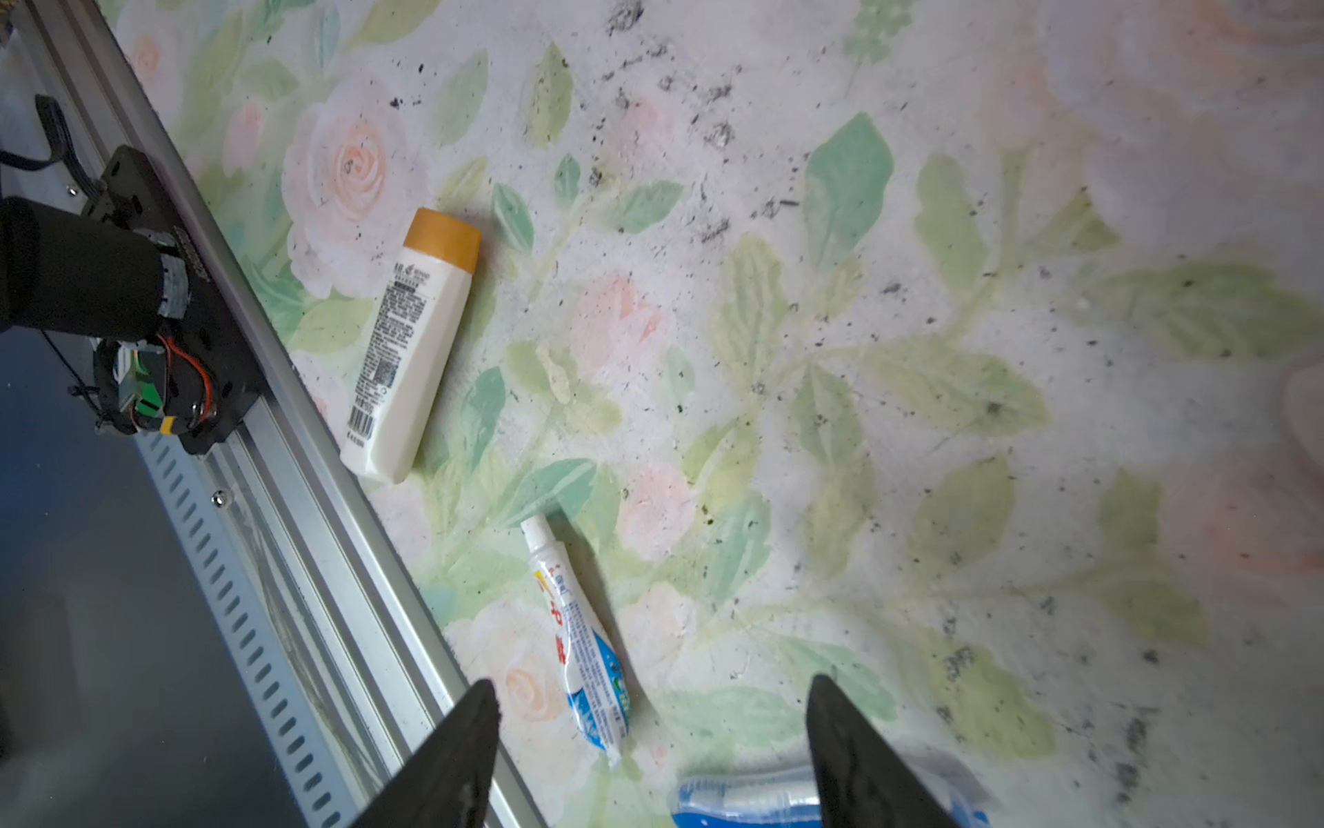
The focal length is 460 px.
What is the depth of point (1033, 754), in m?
0.157
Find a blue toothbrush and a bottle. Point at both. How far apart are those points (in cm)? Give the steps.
Blue toothbrush: pixel (745, 798), depth ≈ 17.7 cm
Bottle: pixel (412, 343), depth ≈ 20.8 cm
Difference in the image plane ≈ 22.0 cm
Depth difference = 20.8 - 17.7 = 3.1 cm
Straight-line distance = sqrt(difference in the image plane^2 + depth difference^2) = sqrt(22.0^2 + 3.1^2) = 22.2 cm
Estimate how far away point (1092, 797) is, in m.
0.152
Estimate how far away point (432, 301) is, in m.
0.207
